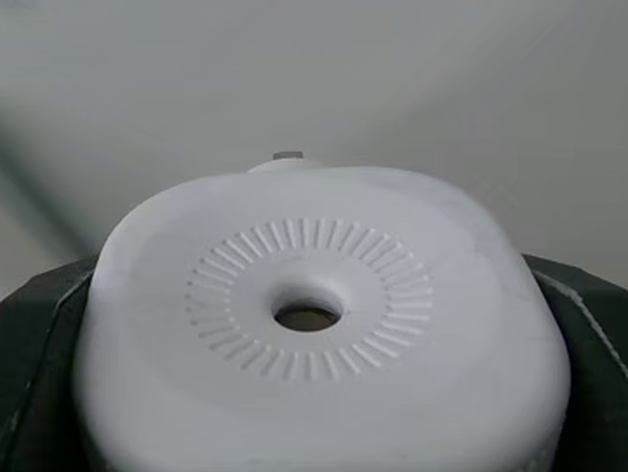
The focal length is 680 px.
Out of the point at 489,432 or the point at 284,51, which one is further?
the point at 284,51

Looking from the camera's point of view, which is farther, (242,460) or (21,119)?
(21,119)

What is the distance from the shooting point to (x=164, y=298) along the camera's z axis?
82mm

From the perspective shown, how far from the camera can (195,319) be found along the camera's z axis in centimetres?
8.0

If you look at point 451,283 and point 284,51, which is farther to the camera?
point 284,51

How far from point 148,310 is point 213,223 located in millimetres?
19

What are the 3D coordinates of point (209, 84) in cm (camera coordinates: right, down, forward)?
(-2.7, -3.9, 17.3)

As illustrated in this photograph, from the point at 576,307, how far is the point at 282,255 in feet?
0.12

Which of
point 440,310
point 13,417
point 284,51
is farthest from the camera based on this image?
point 284,51

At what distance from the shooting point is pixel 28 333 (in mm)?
71

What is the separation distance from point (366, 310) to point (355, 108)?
9.5cm

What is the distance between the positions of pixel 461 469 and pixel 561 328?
25 millimetres

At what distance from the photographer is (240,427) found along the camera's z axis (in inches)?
2.63

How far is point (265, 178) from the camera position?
101 millimetres

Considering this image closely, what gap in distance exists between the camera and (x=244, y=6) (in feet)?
0.52

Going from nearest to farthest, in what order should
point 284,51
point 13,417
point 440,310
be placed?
point 13,417
point 440,310
point 284,51

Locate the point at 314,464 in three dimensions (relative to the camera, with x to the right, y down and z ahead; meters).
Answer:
(0.000, 0.021, 0.064)

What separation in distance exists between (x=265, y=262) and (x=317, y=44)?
0.283ft

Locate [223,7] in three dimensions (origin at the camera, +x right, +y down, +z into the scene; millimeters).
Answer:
(-22, -54, 159)

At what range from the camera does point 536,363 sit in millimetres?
74

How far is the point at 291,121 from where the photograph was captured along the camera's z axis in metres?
0.17

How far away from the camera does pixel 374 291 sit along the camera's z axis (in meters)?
0.09

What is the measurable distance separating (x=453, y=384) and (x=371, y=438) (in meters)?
0.01
